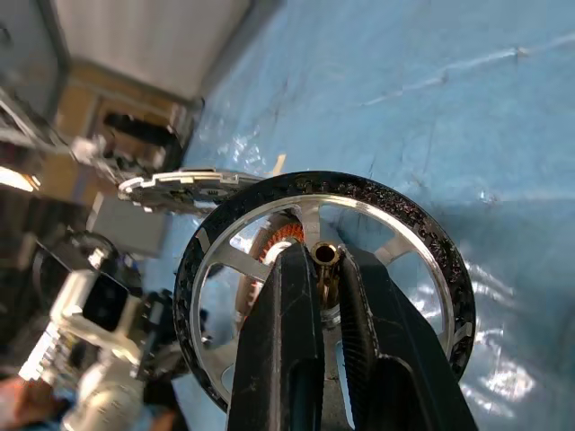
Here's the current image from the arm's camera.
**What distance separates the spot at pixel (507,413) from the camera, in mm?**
Roughly 112 millimeters

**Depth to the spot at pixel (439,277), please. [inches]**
Roughly 4.2 inches

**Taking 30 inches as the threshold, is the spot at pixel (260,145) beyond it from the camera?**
No

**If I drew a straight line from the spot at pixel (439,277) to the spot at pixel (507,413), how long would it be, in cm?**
Roughly 5.1 centimeters

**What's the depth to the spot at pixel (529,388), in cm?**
Roughly 11.0 centimeters

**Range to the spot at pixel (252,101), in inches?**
Roughly 20.9 inches

